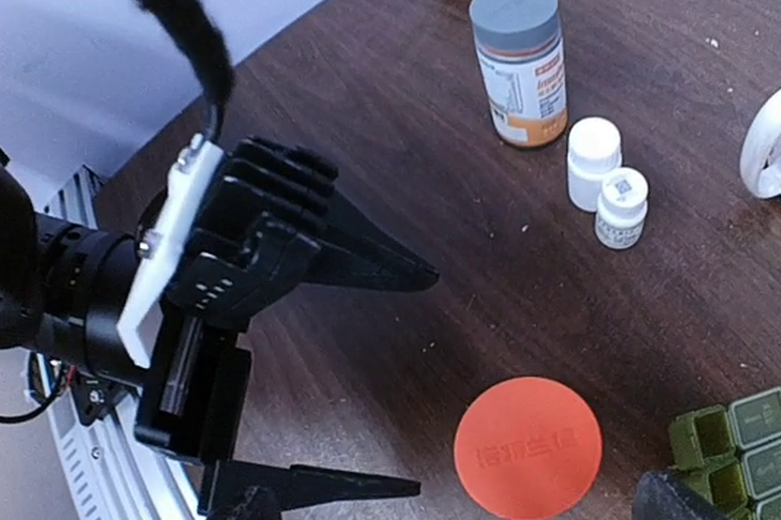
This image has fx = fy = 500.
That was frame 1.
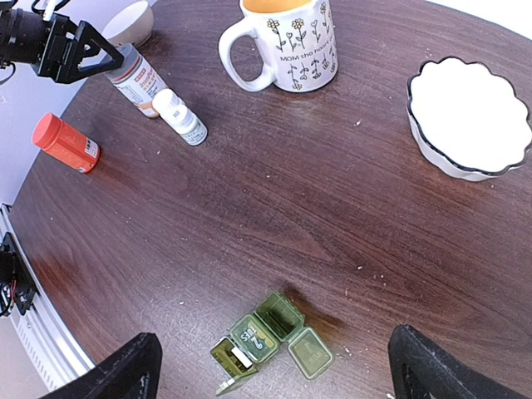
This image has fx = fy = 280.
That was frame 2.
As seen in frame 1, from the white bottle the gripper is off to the left.
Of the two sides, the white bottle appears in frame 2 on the left.
